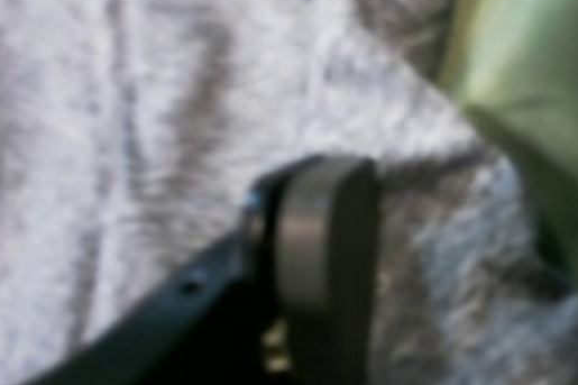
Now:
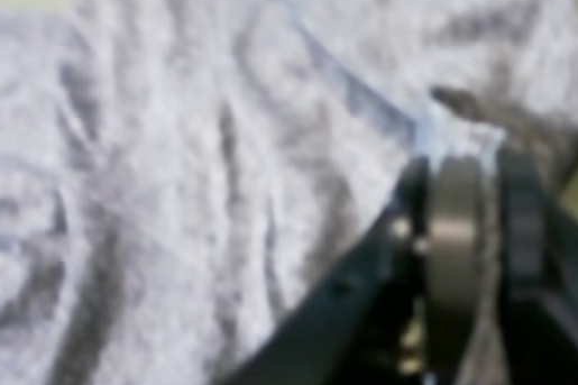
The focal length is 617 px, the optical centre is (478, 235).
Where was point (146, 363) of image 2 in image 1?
[22, 245]
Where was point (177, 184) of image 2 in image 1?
[60, 57]
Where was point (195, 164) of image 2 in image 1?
[79, 33]
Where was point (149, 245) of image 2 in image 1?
[30, 124]
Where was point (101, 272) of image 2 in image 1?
out of view
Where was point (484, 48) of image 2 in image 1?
out of view
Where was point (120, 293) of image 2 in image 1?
out of view
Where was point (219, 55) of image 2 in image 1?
out of view
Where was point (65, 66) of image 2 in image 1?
out of view
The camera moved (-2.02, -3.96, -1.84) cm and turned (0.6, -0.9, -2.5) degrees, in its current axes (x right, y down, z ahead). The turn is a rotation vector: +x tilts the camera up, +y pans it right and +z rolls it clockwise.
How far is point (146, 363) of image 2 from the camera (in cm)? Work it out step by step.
In image 1: (22, 245)
Lens distortion: small
Without the rotation = (22, 245) rotated by (-0.6, 0.9, 2.5) degrees = (37, 232)
Parallax in y = 232 - 363 = -131 px
Pixels from centre = 232 - 235 = -3 px
Depth = (focal length × move down - pixels from centre × move ahead) / parallax = (617 × (-3.96) - (-3) × (-1.84)) / (-131) = (-2443.32 - 5.52) / (-131) = -2448.84 / (-131) = 18.7 cm
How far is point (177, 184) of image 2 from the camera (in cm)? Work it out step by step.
In image 1: (60, 57)
Lens distortion: small
Without the rotation = (60, 57) rotated by (-0.6, 0.9, 2.5) degrees = (83, 48)
Parallax in y = 48 - 184 = -136 px
Pixels from centre = 48 - 235 = -187 px
Depth = (focal length × move down - pixels from centre × move ahead) / parallax = (617 × (-3.96) - (-187) × (-1.84)) / (-136) = (-2443.32 - 344.08) / (-136) = -2787.4 / (-136) = 20.5 cm
